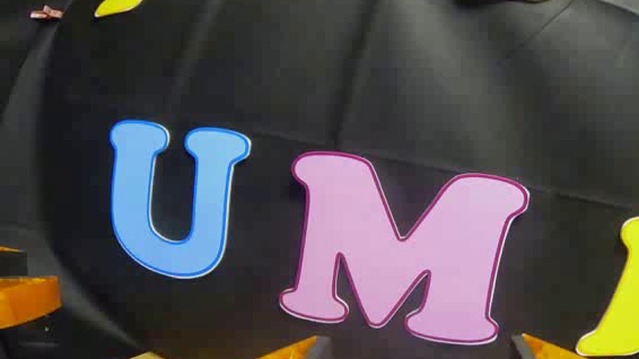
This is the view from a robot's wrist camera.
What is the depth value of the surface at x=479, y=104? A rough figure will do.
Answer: Its depth is about 57cm.
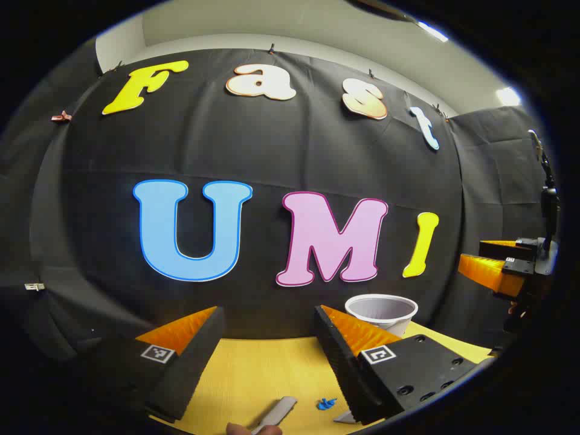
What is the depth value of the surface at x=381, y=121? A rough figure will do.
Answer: Its depth is about 50cm.
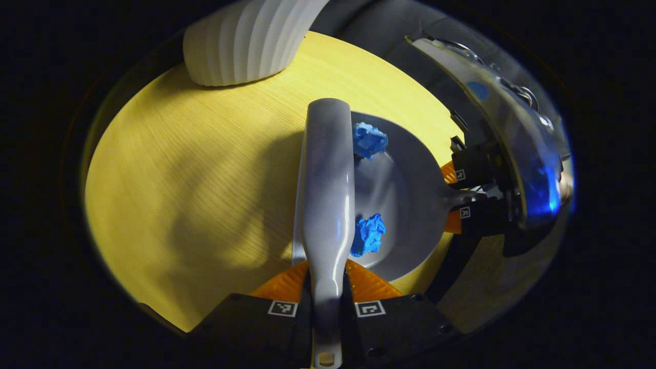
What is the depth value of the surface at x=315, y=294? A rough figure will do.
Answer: Its depth is about 8cm.
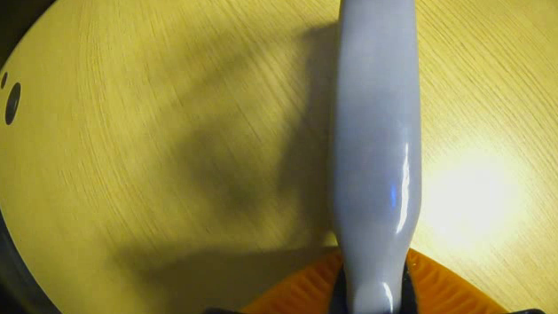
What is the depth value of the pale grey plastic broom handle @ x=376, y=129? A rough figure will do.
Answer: Its depth is about 9cm.
